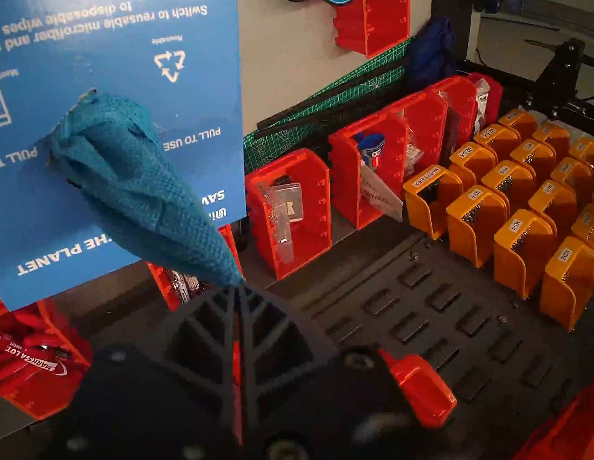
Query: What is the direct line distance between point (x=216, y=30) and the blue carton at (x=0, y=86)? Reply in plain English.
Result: That's roughly 0.114 m.
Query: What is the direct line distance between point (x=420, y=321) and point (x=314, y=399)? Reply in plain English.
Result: That's roughly 0.444 m.
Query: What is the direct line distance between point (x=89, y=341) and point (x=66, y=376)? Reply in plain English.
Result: That's roughly 0.070 m.
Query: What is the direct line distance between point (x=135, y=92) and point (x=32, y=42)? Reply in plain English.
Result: That's roughly 0.055 m.
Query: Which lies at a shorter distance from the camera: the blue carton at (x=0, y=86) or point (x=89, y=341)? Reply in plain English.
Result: Closer: the blue carton at (x=0, y=86)
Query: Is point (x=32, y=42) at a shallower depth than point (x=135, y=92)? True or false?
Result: true
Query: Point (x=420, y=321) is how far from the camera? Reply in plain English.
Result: Around 0.472 m.
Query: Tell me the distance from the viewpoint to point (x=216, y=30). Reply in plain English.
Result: It's roughly 0.171 m from the lens.
